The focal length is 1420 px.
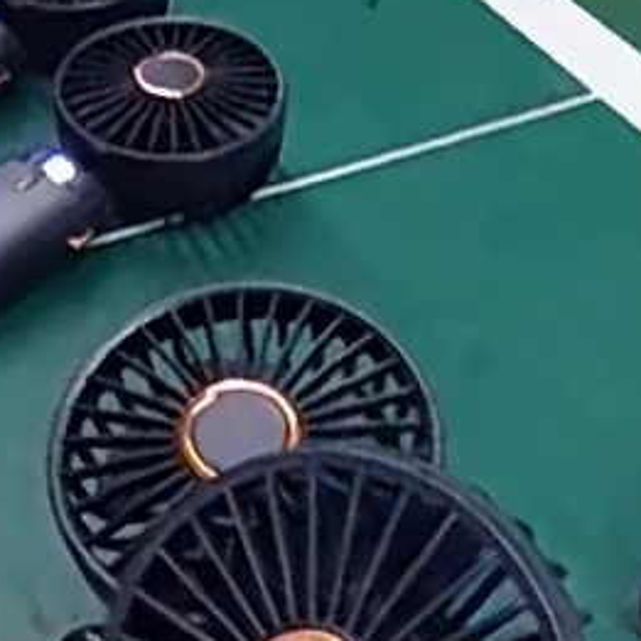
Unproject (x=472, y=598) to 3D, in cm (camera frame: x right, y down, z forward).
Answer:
(2.8, 5.2, 28.0)

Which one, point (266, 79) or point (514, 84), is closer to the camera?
point (266, 79)

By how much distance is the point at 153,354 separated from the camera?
13.81 inches

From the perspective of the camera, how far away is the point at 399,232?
1.808 ft

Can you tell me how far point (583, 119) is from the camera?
624 millimetres

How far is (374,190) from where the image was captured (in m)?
0.58

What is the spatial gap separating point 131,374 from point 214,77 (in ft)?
0.76

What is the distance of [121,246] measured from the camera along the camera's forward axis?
529 mm

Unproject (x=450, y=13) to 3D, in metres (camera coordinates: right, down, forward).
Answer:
(0.065, -0.153, 0.711)

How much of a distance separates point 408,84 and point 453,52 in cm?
3.5

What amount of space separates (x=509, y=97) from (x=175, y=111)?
19.8 centimetres

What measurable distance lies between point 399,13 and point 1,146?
0.24 m

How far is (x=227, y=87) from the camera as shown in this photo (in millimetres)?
556

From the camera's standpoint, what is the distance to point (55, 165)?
52.5cm

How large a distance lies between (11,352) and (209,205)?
3.98 inches

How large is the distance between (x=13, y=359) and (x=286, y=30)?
0.26 metres

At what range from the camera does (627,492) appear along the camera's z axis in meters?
0.47

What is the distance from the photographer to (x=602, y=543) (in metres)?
0.45

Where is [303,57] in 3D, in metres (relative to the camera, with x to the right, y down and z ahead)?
(-0.008, -0.125, 0.672)
